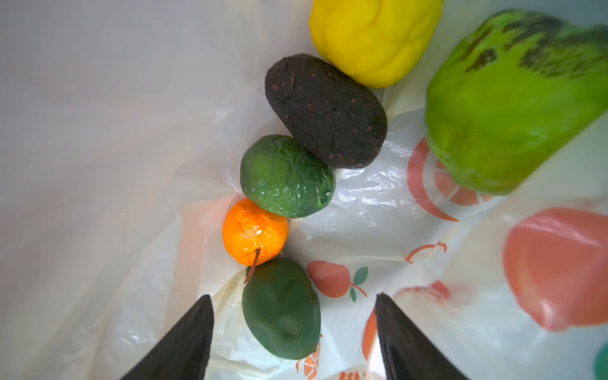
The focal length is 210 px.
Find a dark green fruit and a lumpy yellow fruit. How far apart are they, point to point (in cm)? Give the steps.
Dark green fruit: pixel (281, 309), depth ≈ 17.3 cm
Lumpy yellow fruit: pixel (374, 35), depth ≈ 10.5 cm
Difference across the image ≈ 17.2 cm
Depth difference = 17.3 - 10.5 = 6.8 cm
Total distance = √(difference across the image² + depth difference²) = √(17.2² + 6.8²) = 18.5 cm
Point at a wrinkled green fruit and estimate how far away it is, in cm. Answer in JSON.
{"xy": [286, 176], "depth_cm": 14.7}
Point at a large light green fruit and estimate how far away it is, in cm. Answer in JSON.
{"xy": [513, 105], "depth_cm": 8.8}
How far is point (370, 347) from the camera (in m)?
0.207
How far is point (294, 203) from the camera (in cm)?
15.2
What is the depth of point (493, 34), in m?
0.100
